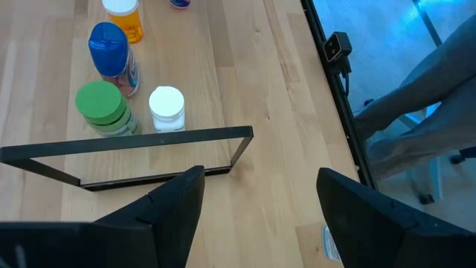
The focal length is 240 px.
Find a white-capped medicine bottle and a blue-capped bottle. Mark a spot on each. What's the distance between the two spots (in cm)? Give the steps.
White-capped medicine bottle: at (166, 100), depth ≈ 27.7 cm
Blue-capped bottle: at (109, 48), depth ≈ 27.7 cm
Gap across the image ≈ 8.9 cm
Depth gap = 27.7 − 27.7 = 0.0 cm
Distance = √(gap across the image² + depth gap²) = √(8.9² + 0.0²) = 8.9 cm
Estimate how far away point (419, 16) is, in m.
1.96
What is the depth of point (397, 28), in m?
1.85
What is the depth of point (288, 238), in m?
0.37
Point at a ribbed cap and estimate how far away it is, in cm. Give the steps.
Position in the image: (101, 104)
Opposite edges: (84, 84), (116, 120)
Size in the image = √((116 − 84)² + (120 − 84)²) = 48 px
Physical size ≈ 4.9 cm
Distance from the camera = focal length × physical size / size in the image = 240 × 4.9 / 48 = 24.5 cm
